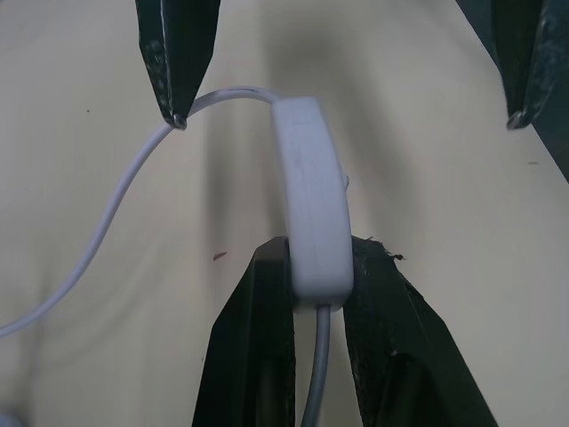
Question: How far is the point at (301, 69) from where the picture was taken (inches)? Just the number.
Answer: 9.1

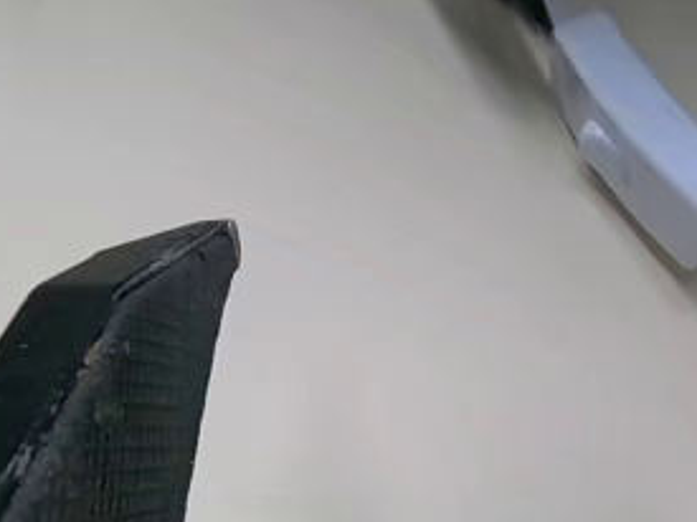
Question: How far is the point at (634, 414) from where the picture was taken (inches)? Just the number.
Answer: 7.8

